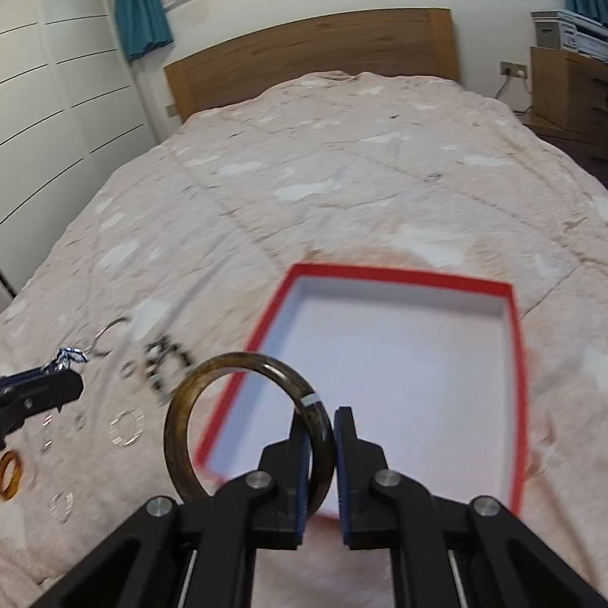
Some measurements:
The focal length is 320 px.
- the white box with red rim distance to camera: 9.8 in
